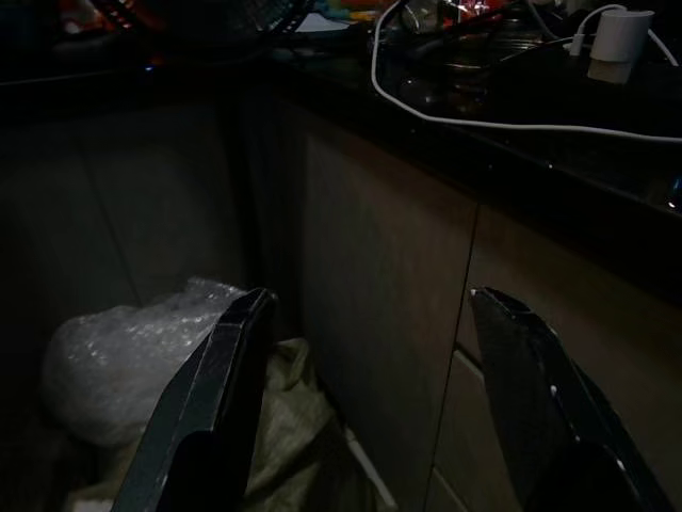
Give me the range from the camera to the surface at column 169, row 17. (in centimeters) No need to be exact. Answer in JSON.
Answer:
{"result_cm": 56}
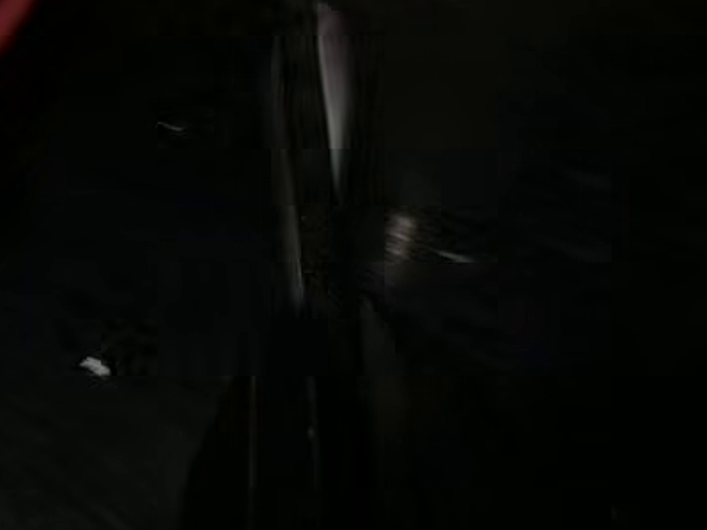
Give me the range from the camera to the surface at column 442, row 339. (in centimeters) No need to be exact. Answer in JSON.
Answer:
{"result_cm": 14}
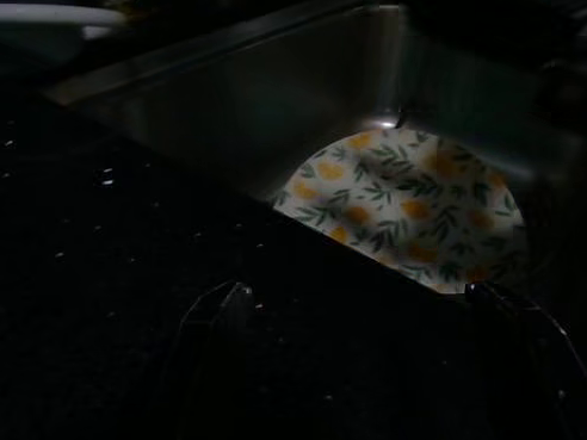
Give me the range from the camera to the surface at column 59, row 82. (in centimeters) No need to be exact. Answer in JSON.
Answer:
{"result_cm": 38}
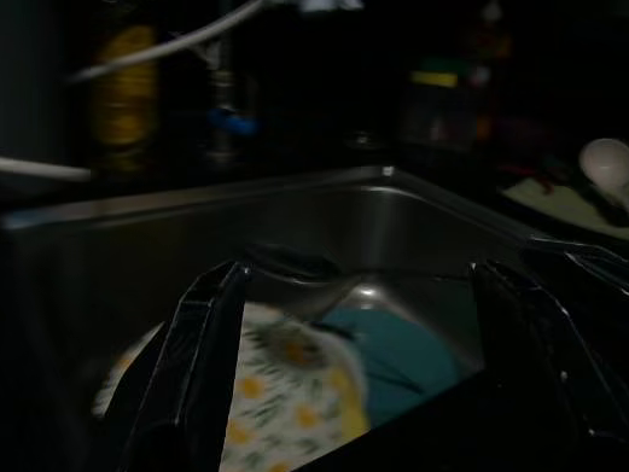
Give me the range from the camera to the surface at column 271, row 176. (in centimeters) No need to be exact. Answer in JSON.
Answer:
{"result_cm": 64}
